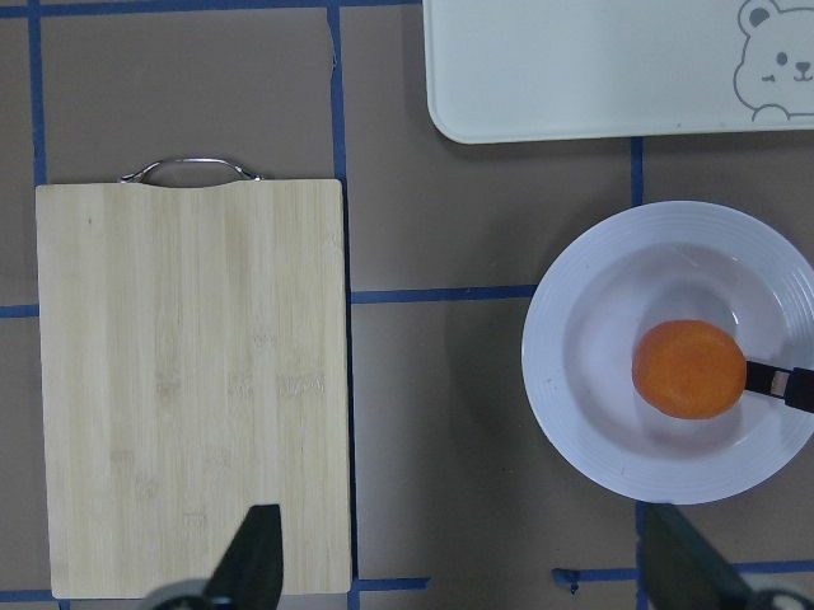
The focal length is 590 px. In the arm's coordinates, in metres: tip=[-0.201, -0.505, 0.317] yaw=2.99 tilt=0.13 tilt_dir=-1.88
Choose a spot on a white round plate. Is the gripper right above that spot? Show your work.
White round plate: at (656, 263)
Spot straight below the gripper: (421, 381)
Gap right in the image: about 0.187 m
Gap up in the image: about 0.092 m
Image right, in the arm's axes = (cos(yaw), sin(yaw)) = (cos(2.99), sin(2.99)) = (-0.989, 0.151)
Image up, in the arm's axes = (-sin(yaw), cos(yaw)) = (-0.151, -0.989)
Move = gap right * image right + gap up * image up = 0.187 * (-0.989, 0.151) + 0.092 * (-0.151, -0.989) = (-0.199, -0.063) m
Target = tip + move = (-0.201, -0.505) + (-0.199, -0.063) = (-0.400, -0.568) m
Distance to move = sqrt((-0.199)^2 + (-0.063)^2) = 0.209 m
Lined up (within 0.02 m)? 0.209 >= 0.02, so no
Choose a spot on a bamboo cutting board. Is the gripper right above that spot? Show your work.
Bamboo cutting board: at (193, 301)
Spot straight below the gripper: (421, 381)
Gap right in the image: about -0.180 m
Gap up in the image: about 0.069 m
Image right, in the arm's axes = (cos(yaw), sin(yaw)) = (cos(2.99), sin(2.99)) = (-0.989, 0.151)
Image up, in the arm's axes = (-sin(yaw), cos(yaw)) = (-0.151, -0.989)
Move = gap right * image right + gap up * image up = -0.180 * (-0.989, 0.151) + 0.069 * (-0.151, -0.989) = (0.168, -0.095) m
Target = tip + move = (-0.201, -0.505) + (0.168, -0.095) = (-0.033, -0.600) m
Distance to move = sqrt(0.168^2 + (-0.095)^2) = 0.193 m
Lined up (within 0.02 m)? 0.193 >= 0.02, so no
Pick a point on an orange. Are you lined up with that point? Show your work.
Orange: at (688, 362)
Spot straight below the gripper: (421, 381)
Gap right in the image: about 0.186 m
Gap up in the image: about 0.018 m
Image right, in the arm's axes = (cos(yaw), sin(yaw)) = (cos(2.99), sin(2.99)) = (-0.989, 0.151)
Image up, in the arm's axes = (-sin(yaw), cos(yaw)) = (-0.151, -0.989)
Move = gap right * image right + gap up * image up = 0.186 * (-0.989, 0.151) + 0.018 * (-0.151, -0.989) = (-0.187, 0.010) m
Target = tip + move = (-0.201, -0.505) + (-0.187, 0.010) = (-0.388, -0.495) m
Distance to move = sqrt((-0.187)^2 + 0.010^2) = 0.187 m
Lined up (within 0.02 m)? 0.187 >= 0.02, so no
